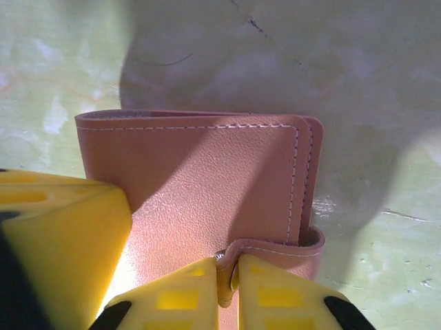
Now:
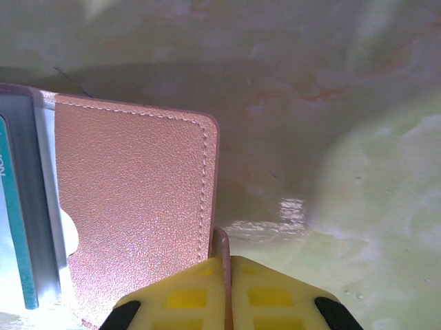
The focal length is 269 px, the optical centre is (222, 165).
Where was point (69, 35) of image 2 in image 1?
out of view
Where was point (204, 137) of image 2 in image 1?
moved
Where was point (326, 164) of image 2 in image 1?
out of view
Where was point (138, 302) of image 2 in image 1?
on the gripper
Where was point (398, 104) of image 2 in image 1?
out of view
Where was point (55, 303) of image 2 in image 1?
hidden
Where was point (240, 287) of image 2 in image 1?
on the gripper
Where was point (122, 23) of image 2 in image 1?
out of view
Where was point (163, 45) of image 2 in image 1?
out of view
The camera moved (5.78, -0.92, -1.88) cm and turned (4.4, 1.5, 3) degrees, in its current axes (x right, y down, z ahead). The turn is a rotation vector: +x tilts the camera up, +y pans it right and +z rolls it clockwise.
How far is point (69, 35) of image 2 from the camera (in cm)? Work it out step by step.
Match in image 1: out of view, so can't triangulate
Depth by eye ~ 9.7 cm
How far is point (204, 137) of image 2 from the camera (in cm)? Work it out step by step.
Match in image 1: it moved, so can't triangulate
Depth by eye ~ 8.3 cm
